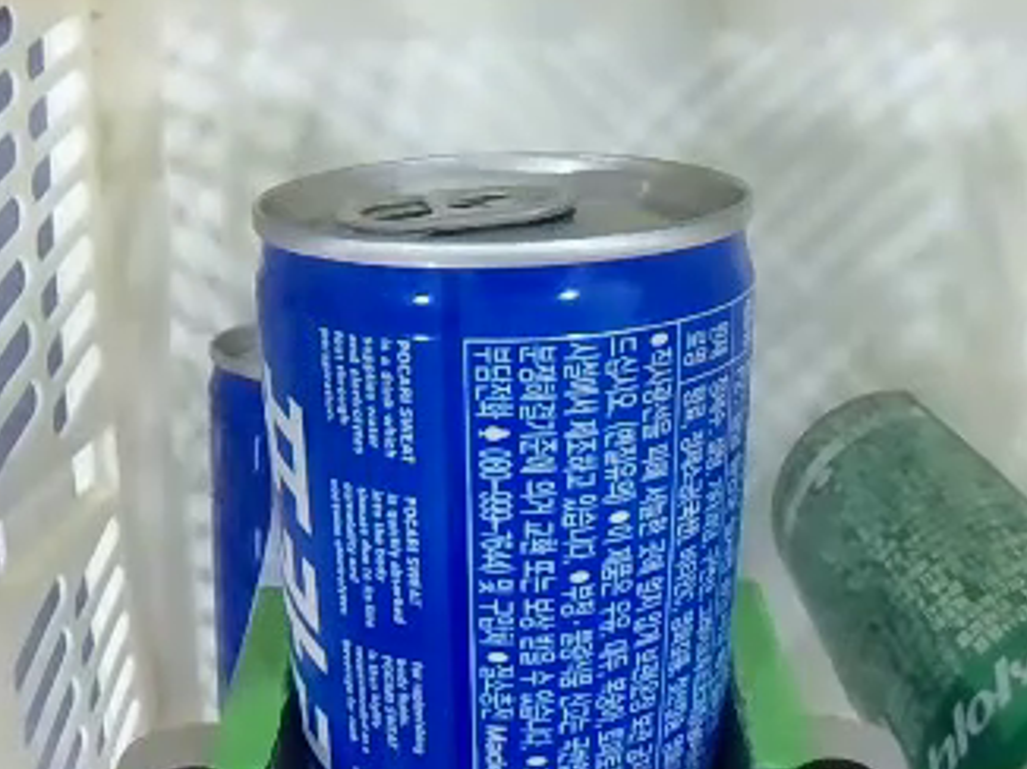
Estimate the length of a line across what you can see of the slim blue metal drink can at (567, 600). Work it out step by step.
Actual size ≈ 4.6 cm
Edge pixels: (285, 600), (732, 600)
Apparent size = 732 − 285 = 447 px
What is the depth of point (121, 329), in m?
0.24
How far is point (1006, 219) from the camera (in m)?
0.22
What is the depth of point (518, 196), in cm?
11.1
